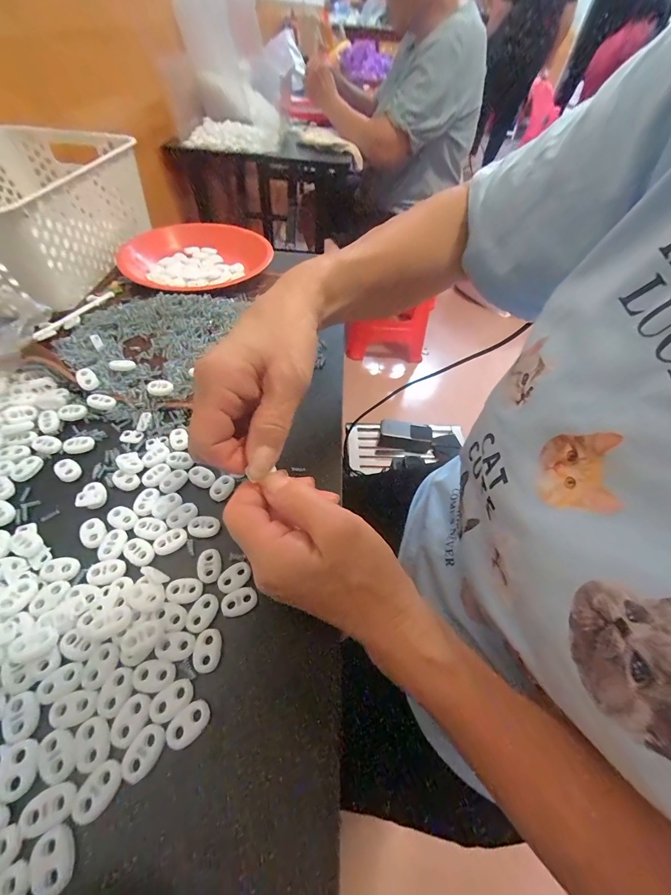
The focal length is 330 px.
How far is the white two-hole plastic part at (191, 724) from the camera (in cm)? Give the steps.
Endpoints: (208, 704), (168, 746)
Actual size ≈ 3.1 cm
Apparent size = √((208 - 168)² + (746 - 704)²) = 58 px
Distance from the camera = focal length · actual size / apparent size = 330 · 3.1 / 58 = 17.6 cm
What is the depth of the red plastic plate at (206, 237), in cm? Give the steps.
Endpoints: (115, 256), (274, 256)
Actual size ≈ 21.6 cm
Apparent size = 274 - 115 = 159 px
Distance from the camera = focal length · actual size / apparent size = 330 · 21.6 / 159 = 44.8 cm
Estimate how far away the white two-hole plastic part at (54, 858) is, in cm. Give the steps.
Endpoints: (59, 824), (59, 894)
Actual size ≈ 3.1 cm
Apparent size = 894 - 824 = 70 px
Distance from the camera = focal length · actual size / apparent size = 330 · 3.1 / 70 = 14.6 cm
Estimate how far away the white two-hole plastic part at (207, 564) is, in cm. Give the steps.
Endpoints: (209, 549), (209, 584)
Actual size ≈ 2.4 cm
Apparent size = 584 - 549 = 35 px
Distance from the camera = focal length · actual size / apparent size = 330 · 2.4 / 35 = 22.6 cm
